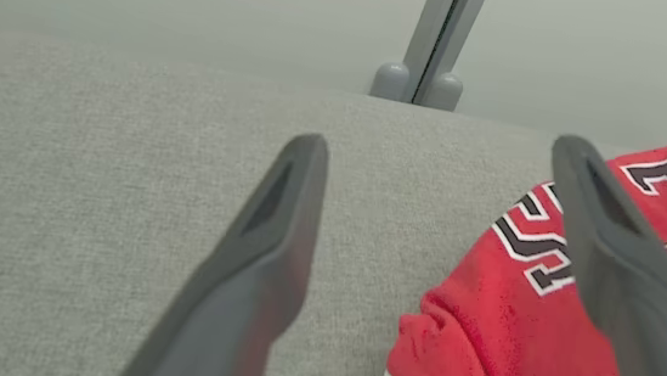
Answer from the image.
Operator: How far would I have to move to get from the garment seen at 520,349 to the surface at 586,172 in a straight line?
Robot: Just about 5.1 in.
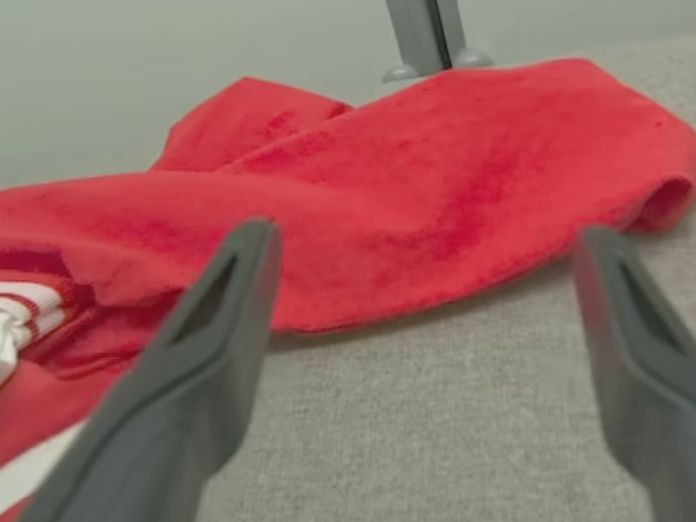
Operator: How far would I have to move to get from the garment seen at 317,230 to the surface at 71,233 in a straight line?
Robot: Just about 3.2 in.
